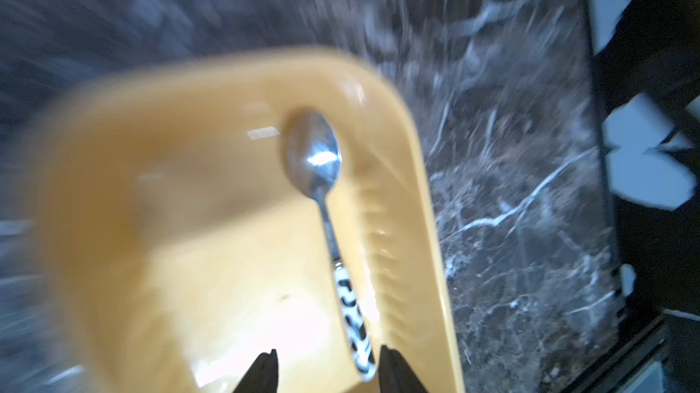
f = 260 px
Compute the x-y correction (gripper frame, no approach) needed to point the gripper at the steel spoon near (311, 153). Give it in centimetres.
left 0.8 centimetres, up 4.6 centimetres
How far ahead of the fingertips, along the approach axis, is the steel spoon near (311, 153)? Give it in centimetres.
10.4 centimetres
